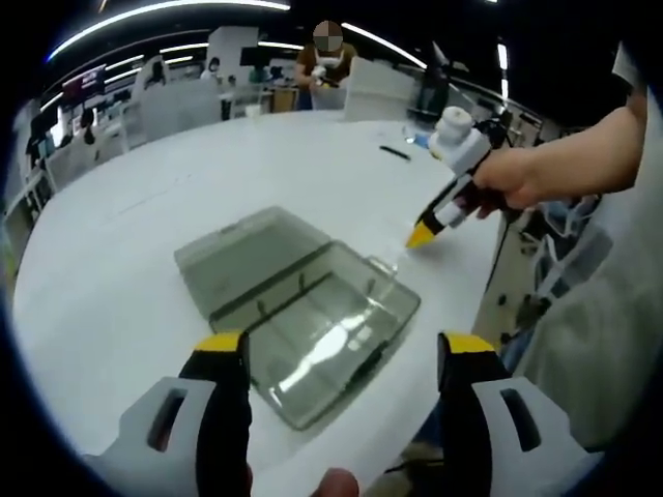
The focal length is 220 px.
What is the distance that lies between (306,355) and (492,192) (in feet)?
0.942

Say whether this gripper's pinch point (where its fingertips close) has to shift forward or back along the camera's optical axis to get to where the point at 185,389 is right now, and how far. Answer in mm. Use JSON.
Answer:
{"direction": "back", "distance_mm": 74}

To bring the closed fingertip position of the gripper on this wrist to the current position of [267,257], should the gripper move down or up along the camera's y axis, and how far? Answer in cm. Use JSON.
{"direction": "up", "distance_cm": 3.0}

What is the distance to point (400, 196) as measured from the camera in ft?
1.497

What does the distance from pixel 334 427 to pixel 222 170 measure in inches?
20.61

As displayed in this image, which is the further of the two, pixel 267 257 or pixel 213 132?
pixel 213 132

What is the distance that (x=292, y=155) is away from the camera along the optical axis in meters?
0.548

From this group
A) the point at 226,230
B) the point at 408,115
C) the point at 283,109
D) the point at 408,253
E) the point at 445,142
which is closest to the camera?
the point at 445,142

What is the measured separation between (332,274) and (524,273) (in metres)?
2.114

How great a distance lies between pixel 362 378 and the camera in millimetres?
176

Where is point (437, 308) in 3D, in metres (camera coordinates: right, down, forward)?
(0.122, 0.086, 0.252)

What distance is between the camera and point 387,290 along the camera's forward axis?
8.82 inches

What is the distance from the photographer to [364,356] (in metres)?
0.195

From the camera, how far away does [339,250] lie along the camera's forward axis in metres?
0.246

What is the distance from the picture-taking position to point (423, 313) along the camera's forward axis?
0.800 ft

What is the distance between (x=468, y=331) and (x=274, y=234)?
0.941ft

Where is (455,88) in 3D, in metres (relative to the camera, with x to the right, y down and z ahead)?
(2.656, -3.542, 3.707)

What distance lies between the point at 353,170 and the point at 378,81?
941 mm

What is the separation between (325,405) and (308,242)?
0.612ft

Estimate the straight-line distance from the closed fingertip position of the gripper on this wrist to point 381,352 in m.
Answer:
0.068

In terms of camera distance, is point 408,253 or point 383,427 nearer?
point 383,427

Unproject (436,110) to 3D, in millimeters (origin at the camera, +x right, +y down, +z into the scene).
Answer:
(865, -1182, 1611)

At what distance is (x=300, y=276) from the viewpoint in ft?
0.754

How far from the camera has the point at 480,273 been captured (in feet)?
1.017

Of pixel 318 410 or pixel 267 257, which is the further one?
pixel 267 257

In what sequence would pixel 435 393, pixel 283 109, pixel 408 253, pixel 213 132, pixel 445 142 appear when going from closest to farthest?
pixel 435 393
pixel 445 142
pixel 408 253
pixel 213 132
pixel 283 109

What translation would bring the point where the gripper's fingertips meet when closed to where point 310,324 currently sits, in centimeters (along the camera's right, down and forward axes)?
(-3.0, 3.6, 9.0)
